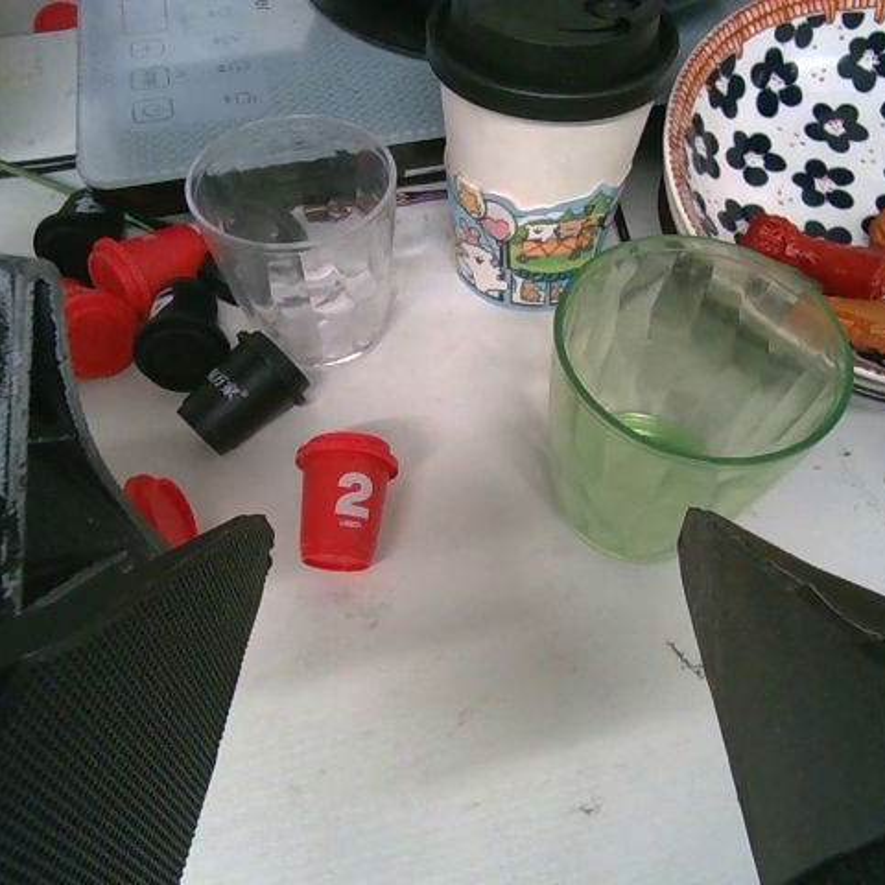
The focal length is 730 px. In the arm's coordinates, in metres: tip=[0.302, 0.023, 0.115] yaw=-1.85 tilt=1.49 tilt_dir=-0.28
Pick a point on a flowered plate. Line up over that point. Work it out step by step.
Flowered plate: pixel (828, 111)
Where the gripper would land: (460, 690)
Error right in the image ≈ 0.168 m
Error up in the image ≈ 0.248 m
Image right, in the arm's axes = (cos(yaw), sin(yaw)) = (cos(-1.85), sin(-1.85)) = (-0.276, -0.961)
Image up, in the arm's axes = (-sin(yaw), cos(yaw)) = (0.961, -0.276)
Move = error right · image right + error up · image up = 0.168 · (-0.276, -0.961) + 0.248 · (0.961, -0.276) = (0.192, -0.230) m
Target = tip + move = (0.302, 0.023) + (0.192, -0.230) = (0.494, -0.207) m
Distance to move = √(0.192² + (-0.230)²) = 0.300 m
Lined up to begin with (within 0.02 m)? 0.300 ≥ 0.02, so no
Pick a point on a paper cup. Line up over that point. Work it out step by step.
Paper cup: pixel (533, 183)
Where the gripper would land: (460, 690)
Error right in the image ≈ 0.026 m
Error up in the image ≈ 0.159 m
Image right, in the arm's axes = (cos(yaw), sin(yaw)) = (cos(-1.85), sin(-1.85)) = (-0.276, -0.961)
Image up, in the arm's axes = (-sin(yaw), cos(yaw)) = (0.961, -0.276)
Move = error right · image right + error up · image up = 0.026 · (-0.276, -0.961) + 0.159 · (0.961, -0.276) = (0.146, -0.069) m
Target = tip + move = (0.302, 0.023) + (0.146, -0.069) = (0.448, -0.046) m
Distance to move = √(0.146² + (-0.069)²) = 0.161 m
Lined up to begin with (within 0.02 m)? 0.161 ≥ 0.02, so no
